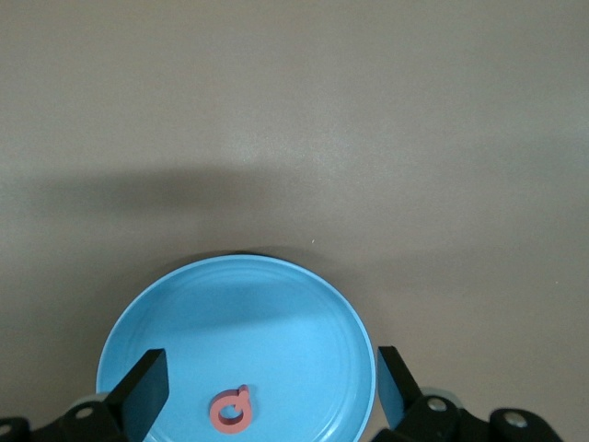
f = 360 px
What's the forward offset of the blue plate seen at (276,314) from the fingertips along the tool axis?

About 10.3 cm, forward only.

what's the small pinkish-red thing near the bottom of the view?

It's a small piece shaped like a lowercase letter, probably an "a" or a "d".

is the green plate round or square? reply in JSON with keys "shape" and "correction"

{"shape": "round", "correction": "the plate is blue, not green"}

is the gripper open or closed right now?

It's open, with the two fingers well apart.

